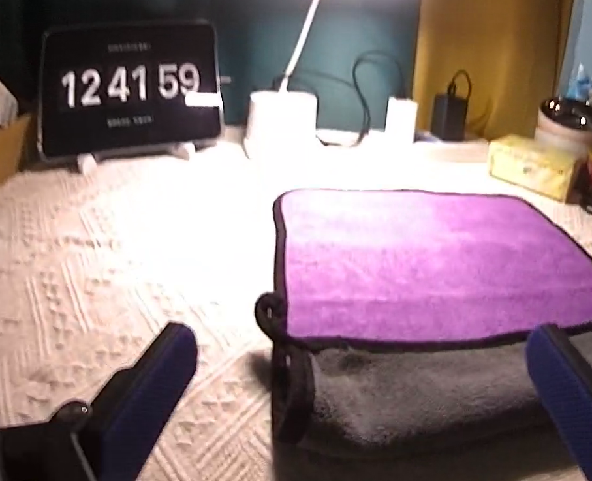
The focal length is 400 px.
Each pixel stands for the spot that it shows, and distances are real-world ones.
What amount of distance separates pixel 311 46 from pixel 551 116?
391 millimetres

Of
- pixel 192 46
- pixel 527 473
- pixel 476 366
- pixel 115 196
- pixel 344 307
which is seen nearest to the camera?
pixel 527 473

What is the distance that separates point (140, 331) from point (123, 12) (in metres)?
0.508

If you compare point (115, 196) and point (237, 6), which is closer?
point (115, 196)

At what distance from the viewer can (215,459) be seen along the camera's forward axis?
0.553ft

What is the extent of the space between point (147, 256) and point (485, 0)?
59.2cm

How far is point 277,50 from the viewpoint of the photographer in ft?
1.804

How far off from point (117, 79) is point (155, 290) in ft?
1.097

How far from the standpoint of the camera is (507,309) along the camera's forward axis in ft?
0.841

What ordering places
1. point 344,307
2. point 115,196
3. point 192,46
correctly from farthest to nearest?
point 192,46
point 115,196
point 344,307

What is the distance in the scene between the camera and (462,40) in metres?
0.537

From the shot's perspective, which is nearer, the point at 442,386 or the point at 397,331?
the point at 442,386

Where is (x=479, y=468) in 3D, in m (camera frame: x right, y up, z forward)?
(0.085, -0.115, 0.159)

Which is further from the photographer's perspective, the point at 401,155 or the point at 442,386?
the point at 401,155

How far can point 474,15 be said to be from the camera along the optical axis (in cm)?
51.1

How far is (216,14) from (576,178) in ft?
1.903

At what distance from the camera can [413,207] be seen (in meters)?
0.398

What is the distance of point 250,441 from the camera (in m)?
0.179

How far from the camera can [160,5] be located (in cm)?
50.7

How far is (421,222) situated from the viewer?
1.213 feet

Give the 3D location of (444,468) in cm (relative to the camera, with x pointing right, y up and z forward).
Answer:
(6.7, -11.3, 16.2)

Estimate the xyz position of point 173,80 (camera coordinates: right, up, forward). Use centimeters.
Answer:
(-17.1, 21.0, 49.2)

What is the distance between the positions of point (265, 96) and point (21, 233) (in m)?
0.357
